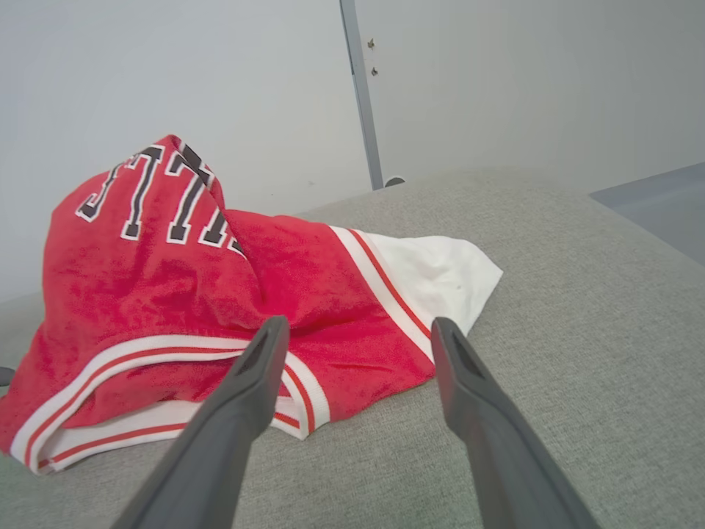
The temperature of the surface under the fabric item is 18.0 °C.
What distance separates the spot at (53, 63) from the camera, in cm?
Estimated at 45.7 cm.
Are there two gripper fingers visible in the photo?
Yes, two gripper fingers are visible at the bottom of the photo.
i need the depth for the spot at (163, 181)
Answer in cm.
22.0 cm from the camera.
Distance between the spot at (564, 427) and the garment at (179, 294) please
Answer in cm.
Best guess: 21.1 cm.
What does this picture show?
A crumpled red garment with white trim and dark lettering lies on a grey fabric surface in front of a pale wall, with two dark gripper fingers in the foreground.
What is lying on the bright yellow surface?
The surface is grey rather than yellow, and a crumpled piece of clothing is lying on it.
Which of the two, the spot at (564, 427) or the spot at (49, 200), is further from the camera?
The spot at (49, 200) is the farther one.
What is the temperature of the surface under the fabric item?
The surface's temperature is 18.0 °C.
